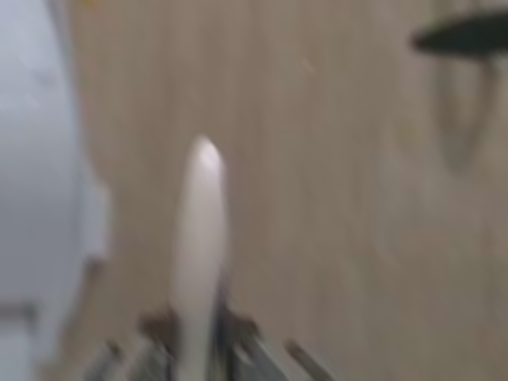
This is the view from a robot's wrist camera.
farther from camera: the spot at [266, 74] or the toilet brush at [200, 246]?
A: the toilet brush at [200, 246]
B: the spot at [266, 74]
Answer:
B
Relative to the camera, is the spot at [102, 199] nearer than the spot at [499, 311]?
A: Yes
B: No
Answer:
B
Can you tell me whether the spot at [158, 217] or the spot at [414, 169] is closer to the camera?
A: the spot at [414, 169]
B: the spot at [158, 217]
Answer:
A
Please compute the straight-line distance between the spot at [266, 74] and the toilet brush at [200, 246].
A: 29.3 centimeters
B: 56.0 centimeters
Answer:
B
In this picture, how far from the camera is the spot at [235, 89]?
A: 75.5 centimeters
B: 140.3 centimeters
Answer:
A
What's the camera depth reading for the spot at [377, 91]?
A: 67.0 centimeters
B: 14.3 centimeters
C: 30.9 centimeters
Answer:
A
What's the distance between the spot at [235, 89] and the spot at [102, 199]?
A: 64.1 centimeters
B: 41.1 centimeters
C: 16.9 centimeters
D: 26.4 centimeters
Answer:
D
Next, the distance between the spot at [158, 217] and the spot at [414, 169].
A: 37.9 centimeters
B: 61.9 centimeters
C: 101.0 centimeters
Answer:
A
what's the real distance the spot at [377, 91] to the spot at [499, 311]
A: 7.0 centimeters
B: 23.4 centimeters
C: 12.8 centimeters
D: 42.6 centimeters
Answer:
B
